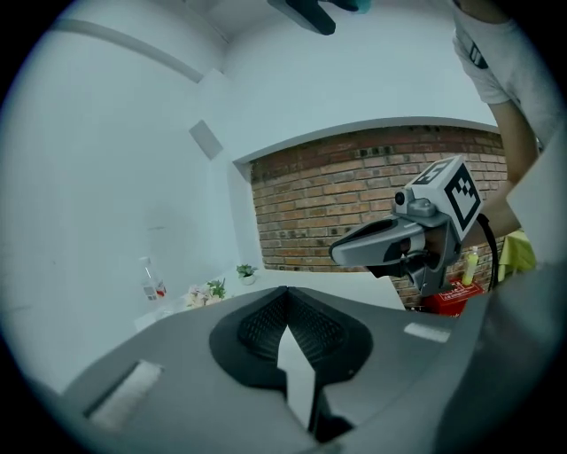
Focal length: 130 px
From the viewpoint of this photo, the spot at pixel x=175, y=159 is 550mm away.
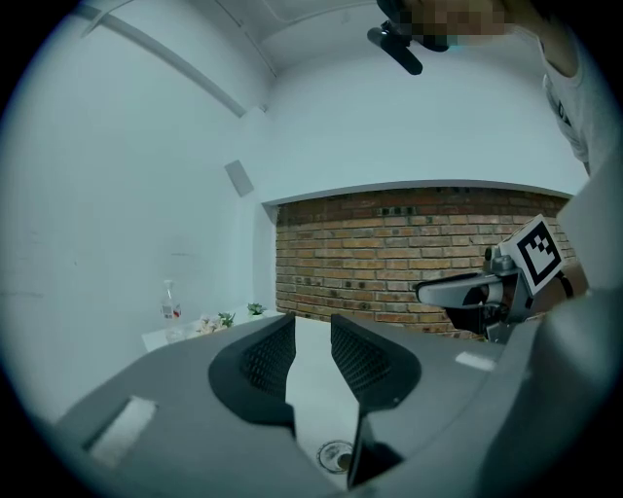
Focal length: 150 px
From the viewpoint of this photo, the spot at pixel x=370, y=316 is 742mm away.
